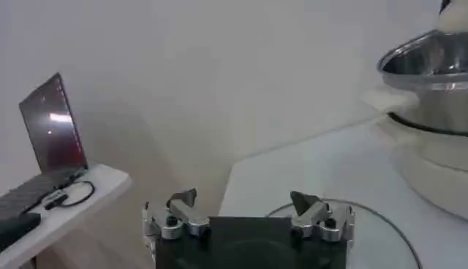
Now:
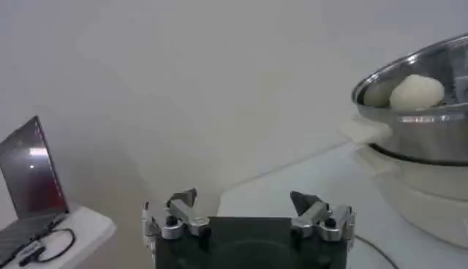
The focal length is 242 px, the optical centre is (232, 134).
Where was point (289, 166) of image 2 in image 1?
[303, 141]
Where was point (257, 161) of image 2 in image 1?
[271, 134]
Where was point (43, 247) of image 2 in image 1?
[65, 195]
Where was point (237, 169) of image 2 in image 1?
[250, 140]
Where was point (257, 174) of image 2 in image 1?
[269, 147]
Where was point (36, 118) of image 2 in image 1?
[58, 75]
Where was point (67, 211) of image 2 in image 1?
[86, 168]
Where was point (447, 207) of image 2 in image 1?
[467, 181]
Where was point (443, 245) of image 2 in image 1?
[456, 220]
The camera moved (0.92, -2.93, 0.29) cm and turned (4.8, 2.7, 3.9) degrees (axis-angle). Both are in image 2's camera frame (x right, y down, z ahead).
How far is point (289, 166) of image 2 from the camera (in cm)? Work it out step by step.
Match in image 1: (303, 141)
Lens distortion: small
Corrected for the turn = (303, 141) rotated by (-4.8, -2.7, -3.9) degrees = (292, 157)
Parallax in y = 157 - 166 = -9 px, too small to triangulate
Depth by eye ≈ 74.9 cm
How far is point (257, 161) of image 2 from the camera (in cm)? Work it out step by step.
Match in image 1: (271, 134)
Lens distortion: small
Corrected for the turn = (271, 134) rotated by (-4.8, -2.7, -3.9) degrees = (260, 152)
Parallax in y = 152 - 161 = -9 px, too small to triangulate
Depth by eye ≈ 76.9 cm
